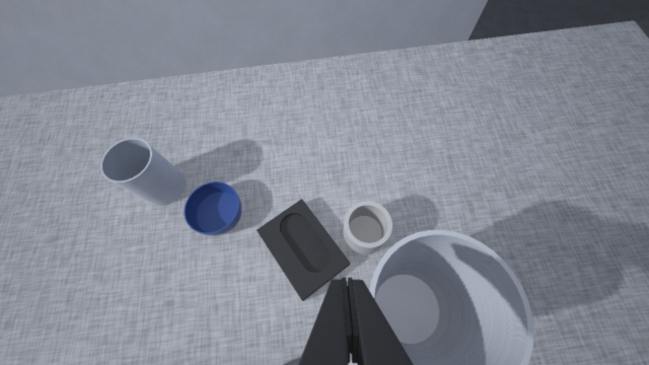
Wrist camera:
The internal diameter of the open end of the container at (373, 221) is 3.3 centimetres.
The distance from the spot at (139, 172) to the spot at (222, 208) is 9.2 centimetres.
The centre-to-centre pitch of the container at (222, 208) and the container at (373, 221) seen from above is 14.5 centimetres.
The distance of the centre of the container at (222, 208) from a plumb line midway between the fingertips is 14.3 centimetres.
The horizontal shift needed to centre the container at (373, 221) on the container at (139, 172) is 21.3 centimetres.
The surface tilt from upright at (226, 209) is 90 deg.
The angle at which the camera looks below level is 66 deg.
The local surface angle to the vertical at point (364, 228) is 90 deg.
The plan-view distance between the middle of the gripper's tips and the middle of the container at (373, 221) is 6.1 centimetres.
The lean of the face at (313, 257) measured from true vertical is 90 deg.
